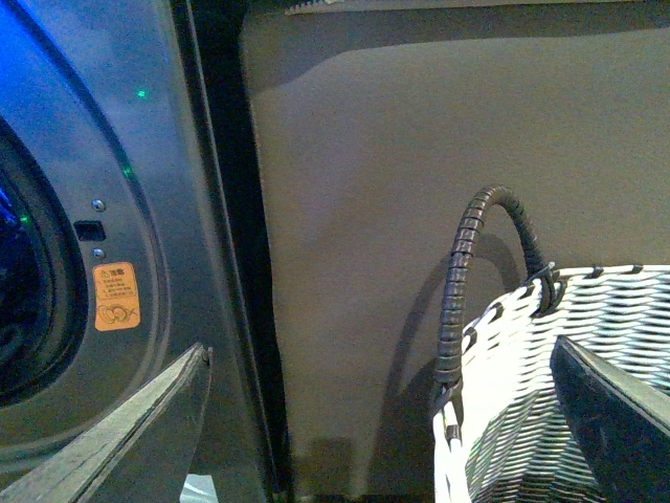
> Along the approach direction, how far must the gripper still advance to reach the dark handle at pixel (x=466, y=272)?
9.3 cm.
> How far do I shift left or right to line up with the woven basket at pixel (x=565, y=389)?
Right 4.2 cm.
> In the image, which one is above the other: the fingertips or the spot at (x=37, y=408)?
The fingertips.
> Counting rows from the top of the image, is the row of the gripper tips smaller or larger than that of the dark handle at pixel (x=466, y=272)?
Larger.
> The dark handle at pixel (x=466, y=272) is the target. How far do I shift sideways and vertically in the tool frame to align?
Right 5.5 cm, down 3.7 cm.
